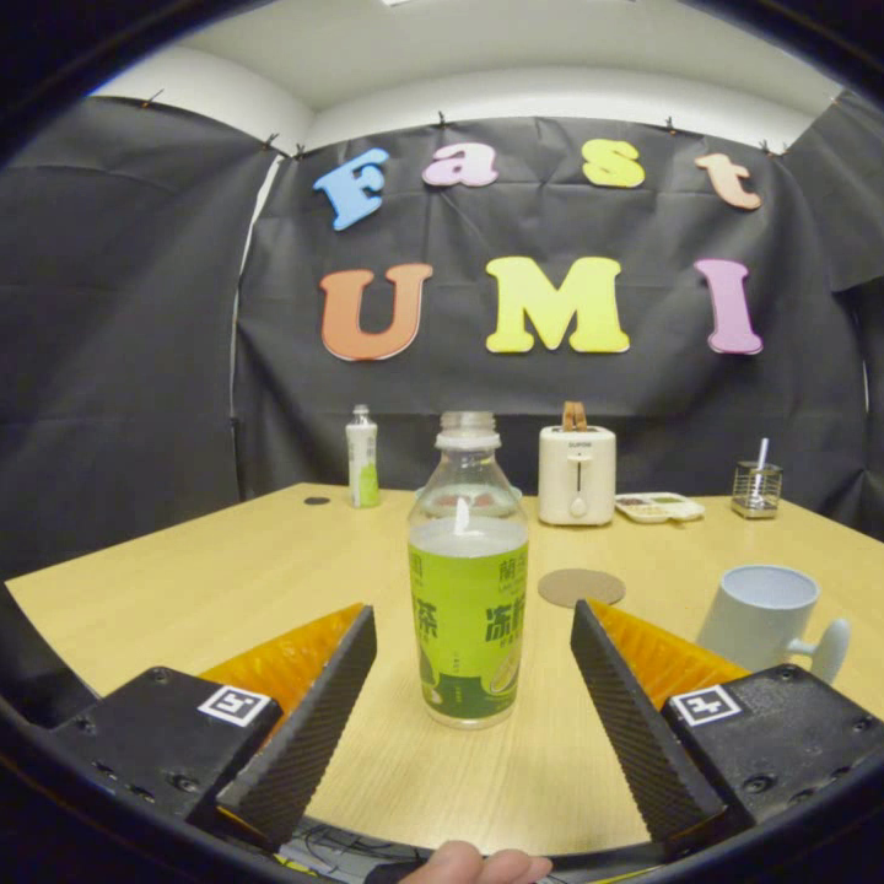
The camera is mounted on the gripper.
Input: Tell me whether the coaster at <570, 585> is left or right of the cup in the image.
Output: left
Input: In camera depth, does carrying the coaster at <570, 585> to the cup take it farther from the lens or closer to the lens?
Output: closer
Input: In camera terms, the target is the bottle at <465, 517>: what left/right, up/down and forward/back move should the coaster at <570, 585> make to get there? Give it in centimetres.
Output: left: 9.8 cm / up: 12.8 cm / back: 22.0 cm
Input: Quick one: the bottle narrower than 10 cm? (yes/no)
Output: yes
